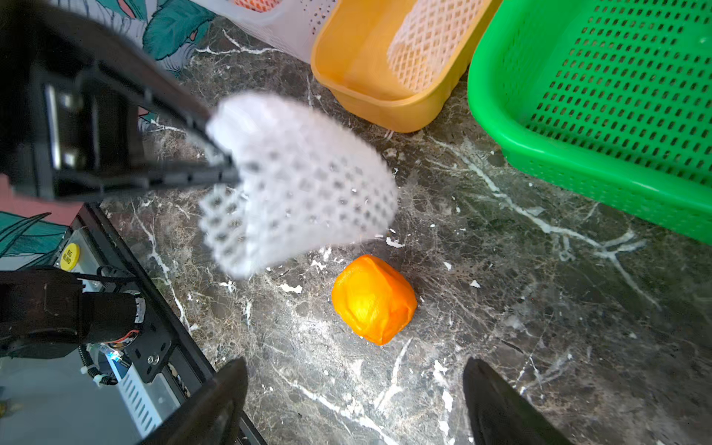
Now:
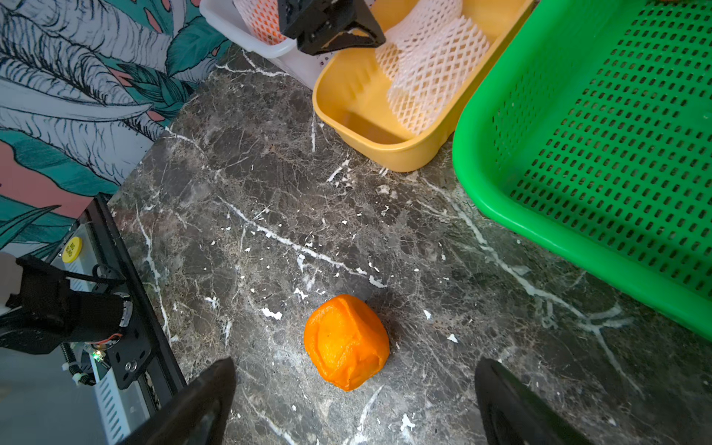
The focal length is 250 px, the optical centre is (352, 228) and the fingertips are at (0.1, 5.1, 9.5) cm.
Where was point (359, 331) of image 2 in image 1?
[388, 284]
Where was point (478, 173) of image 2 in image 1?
[496, 109]
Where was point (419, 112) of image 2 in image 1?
[425, 66]
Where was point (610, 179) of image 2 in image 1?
[615, 112]
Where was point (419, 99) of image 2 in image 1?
[423, 51]
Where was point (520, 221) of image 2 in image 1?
[541, 148]
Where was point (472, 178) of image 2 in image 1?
[490, 115]
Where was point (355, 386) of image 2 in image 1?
[387, 339]
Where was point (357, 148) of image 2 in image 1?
[359, 114]
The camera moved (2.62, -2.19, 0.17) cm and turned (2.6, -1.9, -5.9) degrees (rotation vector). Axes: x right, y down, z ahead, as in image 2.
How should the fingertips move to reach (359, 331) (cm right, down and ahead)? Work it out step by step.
In image 1: (388, 284)
Lens distortion: small
Without the rotation = (388, 284) rotated by (-2.6, 1.9, 5.9) degrees = (390, 300)
Disparity in x = 390 − 359 = 31 px
Pixels from centre = 390 − 352 = 38 px
Depth = (focal length × move right − pixels from centre × move ahead) / disparity = (250 × 2.62 − 38 × 0.17) / 31 = (655 − 6.46) / 31 = 648.54 / 31 = 20.9 cm
Right of the camera ≈ 0.6 cm
Down from the camera ≈ 8.0 cm
From the fingertips = (right, down, depth) − fingertips = (0.6, 8.0, 20.9) − (0.1, 5.1, 9.5) = (0.5, 2.9, 11.4) cm
Is that point where the fingertips would close? no
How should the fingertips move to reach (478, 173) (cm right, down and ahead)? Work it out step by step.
In image 1: (496, 109)
Lens distortion: small
Without the rotation = (496, 109) rotated by (-2.6, 1.9, 5.9) degrees = (515, 136)
Disparity in x = 515 − 478 = 37 px
Pixels from centre = 515 − 352 = 163 px
Depth = (focal length × move right − pixels from centre × move ahead) / disparity = (250 × 2.62 − 163 × 0.17) / 37 = (655 − 27.71) / 37 = 627.29 / 37 = 17.0 cm
Right of the camera ≈ 8.6 cm
Down from the camera ≈ -3.5 cm
From the fingertips = (right, down, depth) − fingertips = (8.6, -3.5, 17.0) − (0.1, 5.1, 9.5) = (8.5, -8.6, 7.5) cm
Is that point where the fingertips would close? no
